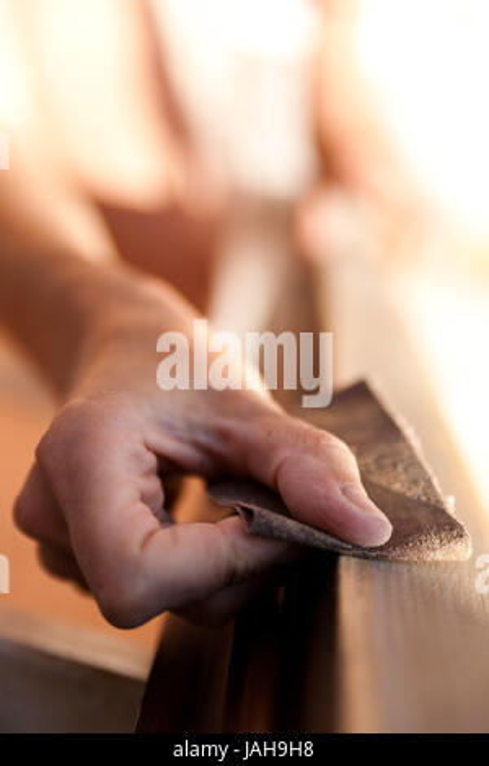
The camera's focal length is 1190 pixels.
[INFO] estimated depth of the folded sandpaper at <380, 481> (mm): 449
